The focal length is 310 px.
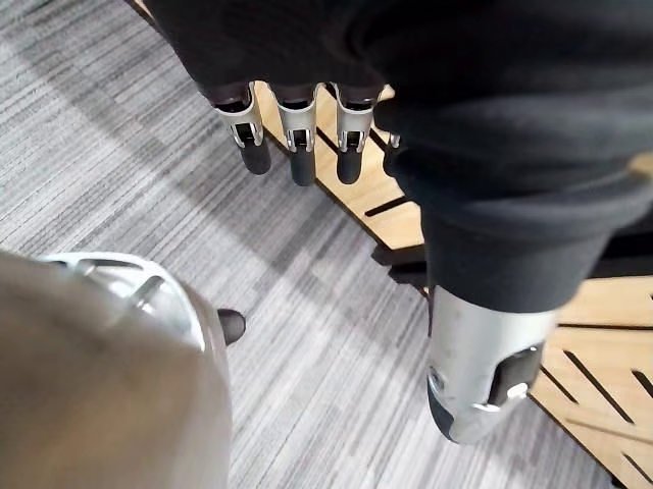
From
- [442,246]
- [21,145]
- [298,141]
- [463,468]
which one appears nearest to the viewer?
[442,246]

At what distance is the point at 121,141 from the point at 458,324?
2.139 feet

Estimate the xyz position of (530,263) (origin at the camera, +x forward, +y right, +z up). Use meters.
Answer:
(0.064, 0.040, -0.002)

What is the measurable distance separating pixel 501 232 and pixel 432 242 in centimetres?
1.9

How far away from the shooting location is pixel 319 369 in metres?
0.64

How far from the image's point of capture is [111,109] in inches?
21.47

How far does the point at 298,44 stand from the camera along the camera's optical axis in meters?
0.07

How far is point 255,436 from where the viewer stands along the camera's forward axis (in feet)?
1.87

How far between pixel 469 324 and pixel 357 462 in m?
0.70

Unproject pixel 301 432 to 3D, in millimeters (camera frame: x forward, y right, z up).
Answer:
(606, -66, -350)

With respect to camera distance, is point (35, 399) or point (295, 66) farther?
point (35, 399)

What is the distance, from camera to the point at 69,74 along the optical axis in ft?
1.74

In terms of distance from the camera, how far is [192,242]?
0.56 metres

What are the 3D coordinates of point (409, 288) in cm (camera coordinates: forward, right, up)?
(76.8, 18.6, -8.7)

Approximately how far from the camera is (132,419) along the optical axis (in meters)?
0.15

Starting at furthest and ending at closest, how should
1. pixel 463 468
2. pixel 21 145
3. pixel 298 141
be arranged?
pixel 463 468, pixel 21 145, pixel 298 141

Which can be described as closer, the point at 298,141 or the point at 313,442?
the point at 298,141

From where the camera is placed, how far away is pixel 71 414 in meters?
0.12

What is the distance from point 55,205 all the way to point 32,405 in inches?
20.56

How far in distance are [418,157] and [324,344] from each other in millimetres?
620

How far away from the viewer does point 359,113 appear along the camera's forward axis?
0.471 ft

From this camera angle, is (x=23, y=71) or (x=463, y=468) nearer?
(x=23, y=71)

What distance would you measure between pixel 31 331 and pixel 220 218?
46.7cm
